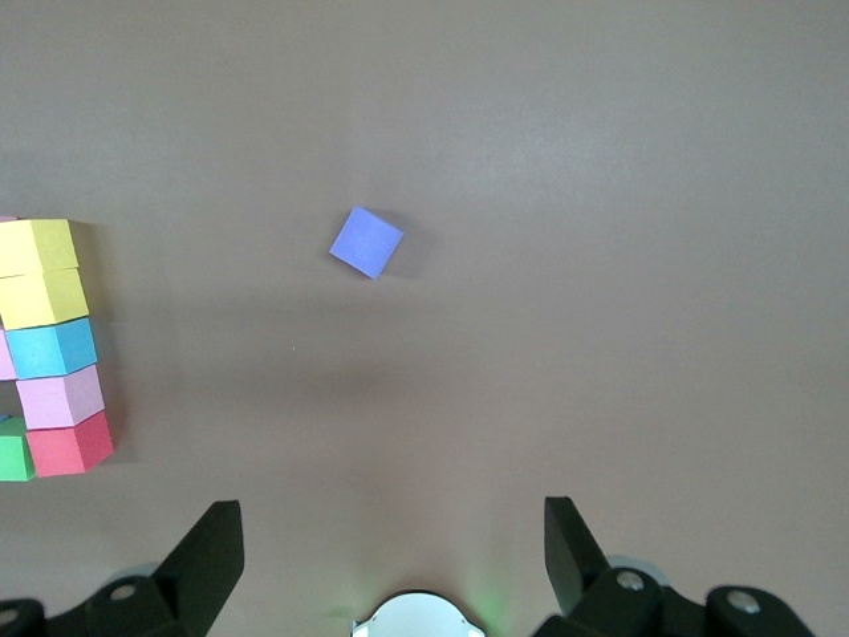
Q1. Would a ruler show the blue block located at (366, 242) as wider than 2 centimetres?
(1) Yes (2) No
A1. 1

